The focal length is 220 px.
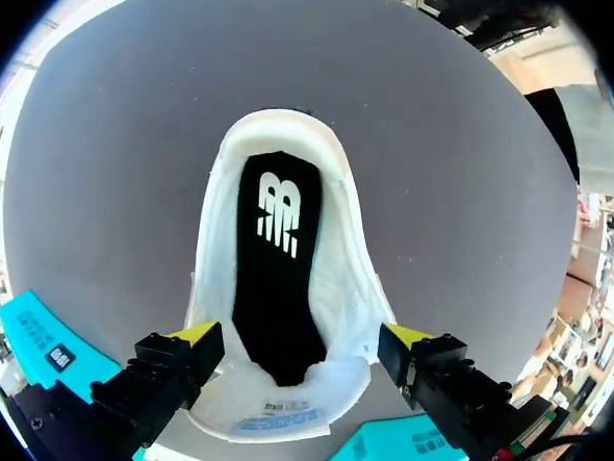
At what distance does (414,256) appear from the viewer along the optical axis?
0.211m

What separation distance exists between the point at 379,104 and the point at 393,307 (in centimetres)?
21.3

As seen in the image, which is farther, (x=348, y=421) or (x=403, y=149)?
(x=348, y=421)

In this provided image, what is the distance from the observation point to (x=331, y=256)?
14.8 centimetres

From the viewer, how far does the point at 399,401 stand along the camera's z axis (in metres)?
0.246

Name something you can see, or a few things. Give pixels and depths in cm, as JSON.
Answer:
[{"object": "black insole", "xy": [279, 258], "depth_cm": 15.9}, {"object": "shoe", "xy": [324, 197], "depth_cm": 14.4}]

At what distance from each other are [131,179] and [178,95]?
10.1 cm

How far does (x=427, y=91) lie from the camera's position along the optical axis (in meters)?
0.187

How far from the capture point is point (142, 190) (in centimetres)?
17.8

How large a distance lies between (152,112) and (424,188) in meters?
0.297

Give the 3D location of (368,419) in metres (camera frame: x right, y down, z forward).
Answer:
(0.104, 0.305, 0.248)

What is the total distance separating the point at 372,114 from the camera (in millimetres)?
187

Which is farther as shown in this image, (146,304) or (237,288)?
(146,304)

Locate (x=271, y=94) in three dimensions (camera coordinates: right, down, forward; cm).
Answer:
(-3.3, -12.9, 17.7)

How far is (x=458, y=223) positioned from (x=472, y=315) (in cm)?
14.8

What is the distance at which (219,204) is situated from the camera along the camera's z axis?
0.109 m

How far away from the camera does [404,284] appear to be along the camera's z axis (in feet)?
0.702

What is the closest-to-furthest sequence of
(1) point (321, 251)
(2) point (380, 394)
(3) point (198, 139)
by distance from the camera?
(1) point (321, 251) → (3) point (198, 139) → (2) point (380, 394)
